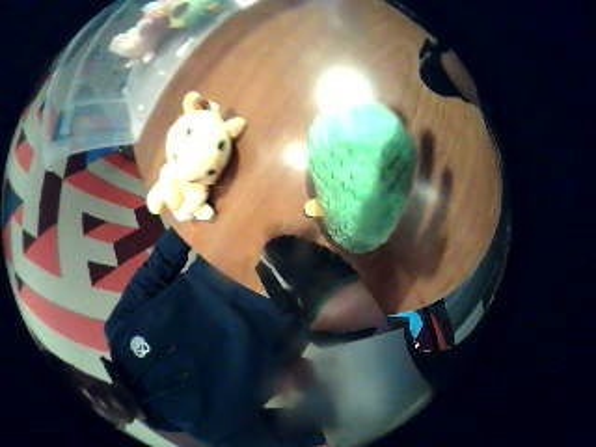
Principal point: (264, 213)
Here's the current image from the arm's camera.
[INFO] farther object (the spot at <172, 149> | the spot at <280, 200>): the spot at <280, 200>
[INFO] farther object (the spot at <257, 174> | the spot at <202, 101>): the spot at <257, 174>
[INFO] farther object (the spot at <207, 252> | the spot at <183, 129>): the spot at <207, 252>
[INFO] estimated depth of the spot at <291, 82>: 3.5 in
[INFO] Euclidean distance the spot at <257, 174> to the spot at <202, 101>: 2.9 in
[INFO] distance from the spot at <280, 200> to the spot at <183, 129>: 3.6 in
